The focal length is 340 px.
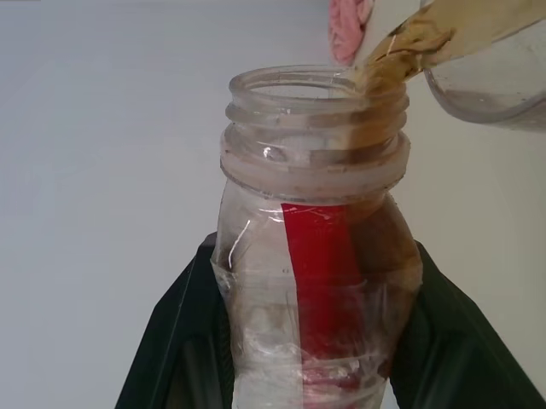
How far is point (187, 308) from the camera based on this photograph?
63 millimetres

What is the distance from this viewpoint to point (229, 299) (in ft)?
0.22

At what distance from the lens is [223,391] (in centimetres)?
6.8

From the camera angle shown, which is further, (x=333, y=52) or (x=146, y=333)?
(x=333, y=52)

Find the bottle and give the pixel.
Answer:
[316, 280]

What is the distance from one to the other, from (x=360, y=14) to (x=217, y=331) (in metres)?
0.71

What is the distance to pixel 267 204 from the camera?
0.07m

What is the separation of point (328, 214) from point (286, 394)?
0.04 meters

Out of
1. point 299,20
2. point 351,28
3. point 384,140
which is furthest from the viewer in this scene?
point 299,20

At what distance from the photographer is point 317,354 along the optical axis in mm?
65

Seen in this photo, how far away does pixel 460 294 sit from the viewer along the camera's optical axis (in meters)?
0.07

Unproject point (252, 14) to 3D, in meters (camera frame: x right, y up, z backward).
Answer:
(-0.051, 0.469, -0.815)

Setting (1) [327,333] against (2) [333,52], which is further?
(2) [333,52]

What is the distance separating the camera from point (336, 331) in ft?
0.21

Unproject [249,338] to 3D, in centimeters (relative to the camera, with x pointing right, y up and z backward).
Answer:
(-0.5, -2.7, -6.7)

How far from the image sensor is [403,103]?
62mm

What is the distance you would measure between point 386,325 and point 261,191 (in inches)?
1.38
